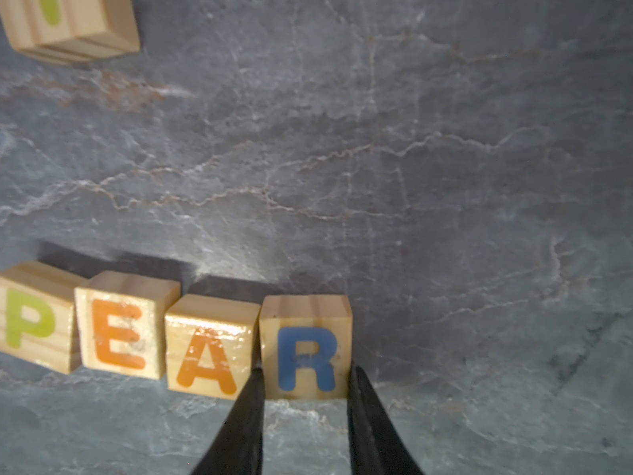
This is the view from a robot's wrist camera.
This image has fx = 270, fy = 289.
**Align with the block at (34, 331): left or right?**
Left

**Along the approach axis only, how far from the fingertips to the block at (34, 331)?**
0.6 cm

